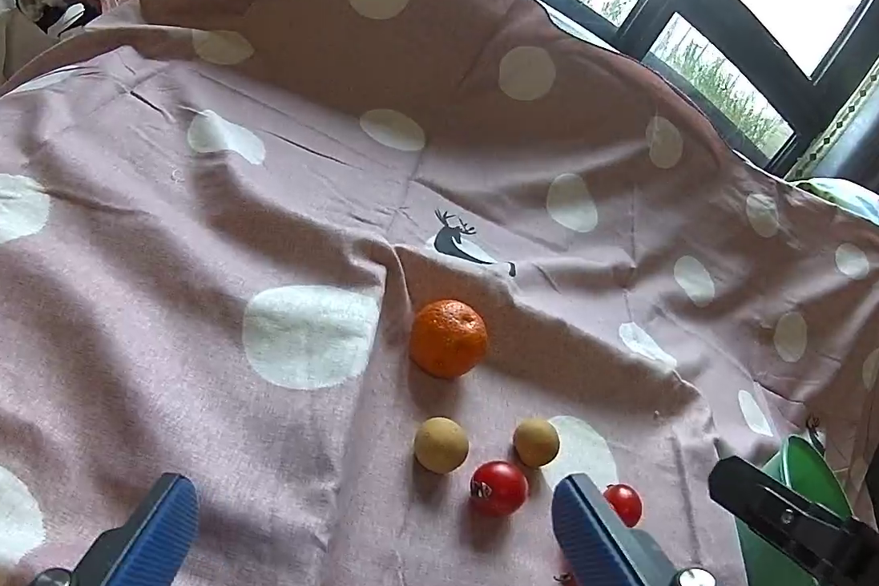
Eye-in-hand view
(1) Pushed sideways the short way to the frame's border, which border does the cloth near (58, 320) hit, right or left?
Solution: left
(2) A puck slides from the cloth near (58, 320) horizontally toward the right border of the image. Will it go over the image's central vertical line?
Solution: yes
